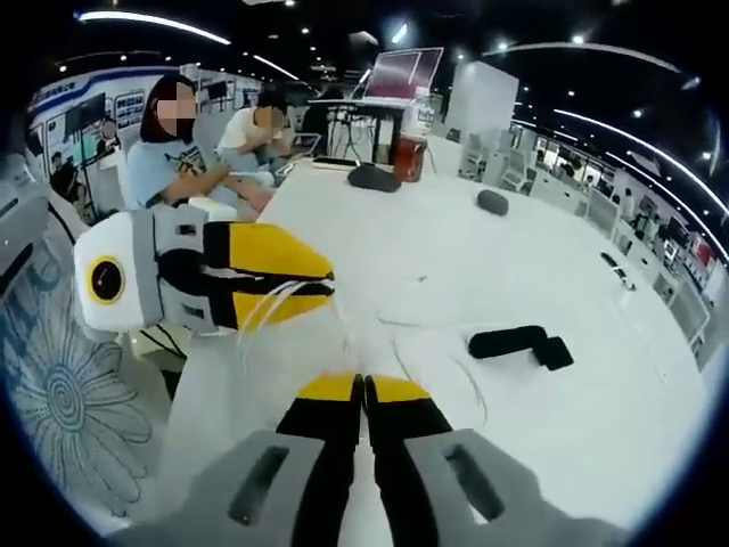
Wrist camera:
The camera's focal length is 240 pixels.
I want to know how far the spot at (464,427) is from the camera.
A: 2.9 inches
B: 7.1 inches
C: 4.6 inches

C: 4.6 inches

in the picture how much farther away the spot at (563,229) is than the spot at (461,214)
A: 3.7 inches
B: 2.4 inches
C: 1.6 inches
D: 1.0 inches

A: 3.7 inches

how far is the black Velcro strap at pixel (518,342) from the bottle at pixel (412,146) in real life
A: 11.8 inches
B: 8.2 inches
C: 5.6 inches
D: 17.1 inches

D: 17.1 inches

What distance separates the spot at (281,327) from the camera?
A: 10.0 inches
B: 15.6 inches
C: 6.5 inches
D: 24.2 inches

C: 6.5 inches

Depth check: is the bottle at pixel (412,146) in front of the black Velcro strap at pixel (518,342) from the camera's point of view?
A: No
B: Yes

A: No

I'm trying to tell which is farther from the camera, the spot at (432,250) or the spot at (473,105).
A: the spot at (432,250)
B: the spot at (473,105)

B: the spot at (473,105)

